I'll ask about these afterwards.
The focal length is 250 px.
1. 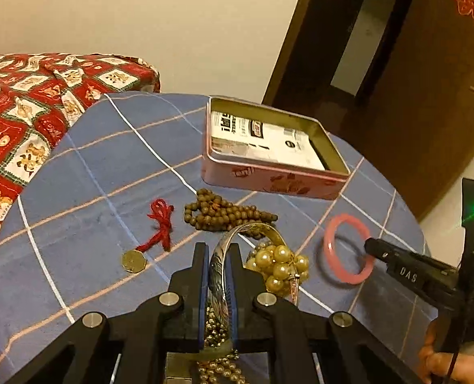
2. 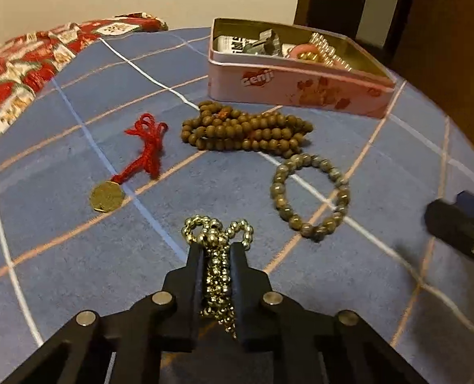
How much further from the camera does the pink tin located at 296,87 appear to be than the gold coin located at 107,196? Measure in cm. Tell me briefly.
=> by 7 centimetres
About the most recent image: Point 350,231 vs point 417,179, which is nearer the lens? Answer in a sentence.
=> That's point 350,231.
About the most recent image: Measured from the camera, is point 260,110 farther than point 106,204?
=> Yep.
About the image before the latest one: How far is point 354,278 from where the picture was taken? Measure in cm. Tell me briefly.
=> About 24 centimetres.
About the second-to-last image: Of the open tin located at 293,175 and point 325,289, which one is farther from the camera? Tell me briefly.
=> Probably the open tin located at 293,175.
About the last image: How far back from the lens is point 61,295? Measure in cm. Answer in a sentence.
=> It's 9 centimetres away.
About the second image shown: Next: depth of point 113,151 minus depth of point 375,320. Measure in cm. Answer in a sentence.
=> Point 113,151 is 5 centimetres farther back.
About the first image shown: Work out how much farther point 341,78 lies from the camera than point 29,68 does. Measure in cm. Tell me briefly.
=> Looks like 243 centimetres.
